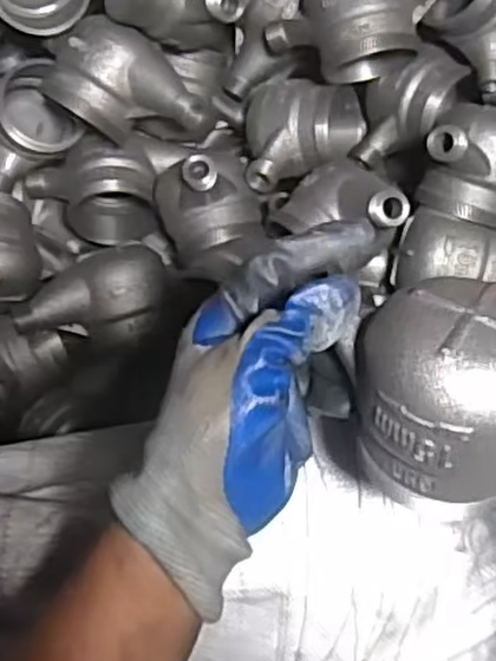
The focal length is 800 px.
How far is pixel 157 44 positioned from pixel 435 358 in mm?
405

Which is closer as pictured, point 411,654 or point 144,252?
point 411,654

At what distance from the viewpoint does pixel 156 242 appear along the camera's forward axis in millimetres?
711

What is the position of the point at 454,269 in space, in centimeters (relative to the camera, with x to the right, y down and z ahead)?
(15.1, -4.5, 57.9)

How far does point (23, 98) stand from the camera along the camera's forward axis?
711mm

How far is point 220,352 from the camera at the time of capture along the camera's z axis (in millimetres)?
330

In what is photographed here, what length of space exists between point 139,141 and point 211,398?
39.6 cm

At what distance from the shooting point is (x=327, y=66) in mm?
581

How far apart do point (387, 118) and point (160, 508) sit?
1.405 feet

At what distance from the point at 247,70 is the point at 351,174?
0.149 metres

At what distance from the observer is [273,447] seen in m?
0.335

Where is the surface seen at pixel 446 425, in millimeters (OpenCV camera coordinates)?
(76, 36, 307)

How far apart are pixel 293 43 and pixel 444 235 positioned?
191 millimetres

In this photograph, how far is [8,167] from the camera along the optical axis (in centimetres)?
66.7

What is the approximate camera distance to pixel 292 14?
2.072 feet

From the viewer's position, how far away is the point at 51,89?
608 mm

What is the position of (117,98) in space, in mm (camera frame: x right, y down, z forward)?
(-100, -177, 595)

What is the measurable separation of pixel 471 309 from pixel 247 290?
0.098 metres

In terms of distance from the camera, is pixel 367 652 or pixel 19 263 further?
pixel 19 263

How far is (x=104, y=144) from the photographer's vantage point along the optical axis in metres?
0.656

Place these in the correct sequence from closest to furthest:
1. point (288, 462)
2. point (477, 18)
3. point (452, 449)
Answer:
point (452, 449) → point (288, 462) → point (477, 18)

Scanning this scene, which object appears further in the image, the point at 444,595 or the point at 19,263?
the point at 19,263

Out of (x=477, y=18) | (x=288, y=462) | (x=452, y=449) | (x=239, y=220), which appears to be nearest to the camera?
(x=452, y=449)
